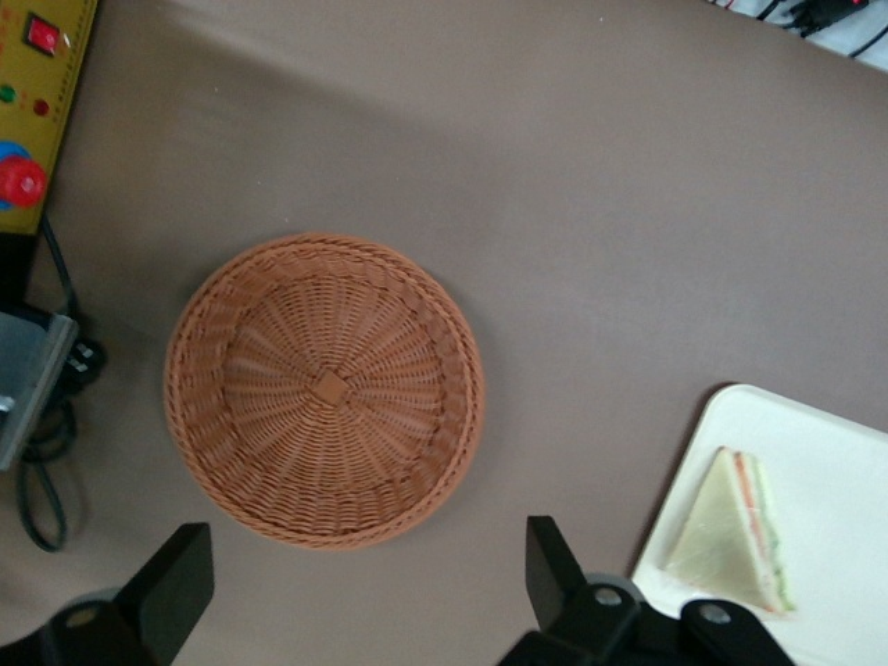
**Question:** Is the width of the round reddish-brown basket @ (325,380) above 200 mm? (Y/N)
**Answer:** Y

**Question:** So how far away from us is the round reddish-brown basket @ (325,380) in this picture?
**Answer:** About 521 mm.

